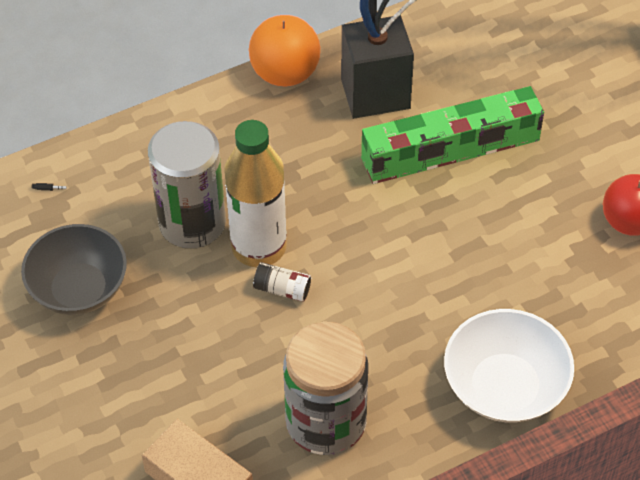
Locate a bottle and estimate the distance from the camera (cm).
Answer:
(255, 197), 145.2 cm

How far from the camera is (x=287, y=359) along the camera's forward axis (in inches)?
53.07

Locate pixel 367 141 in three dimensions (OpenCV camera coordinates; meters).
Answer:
(0.047, -0.097, 1.573)

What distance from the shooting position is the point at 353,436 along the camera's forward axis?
1.41 metres

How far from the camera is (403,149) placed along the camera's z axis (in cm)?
156.9

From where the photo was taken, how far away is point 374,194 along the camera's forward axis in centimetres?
159.4

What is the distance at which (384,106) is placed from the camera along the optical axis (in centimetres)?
164.2

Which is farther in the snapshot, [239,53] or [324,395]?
[239,53]

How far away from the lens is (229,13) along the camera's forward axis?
2.64m

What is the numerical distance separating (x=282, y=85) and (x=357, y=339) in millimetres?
391

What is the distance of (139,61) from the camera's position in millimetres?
2582

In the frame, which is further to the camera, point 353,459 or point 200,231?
point 200,231

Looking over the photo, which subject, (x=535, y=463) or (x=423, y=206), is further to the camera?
(x=423, y=206)

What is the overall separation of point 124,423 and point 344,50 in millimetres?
446

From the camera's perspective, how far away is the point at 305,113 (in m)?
1.66

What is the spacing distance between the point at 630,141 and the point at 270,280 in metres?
0.41

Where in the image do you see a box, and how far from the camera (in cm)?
(451, 134), 157.6 cm

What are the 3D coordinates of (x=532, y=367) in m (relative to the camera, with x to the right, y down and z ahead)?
(0.195, 0.117, 1.473)

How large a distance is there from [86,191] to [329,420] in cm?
38.9
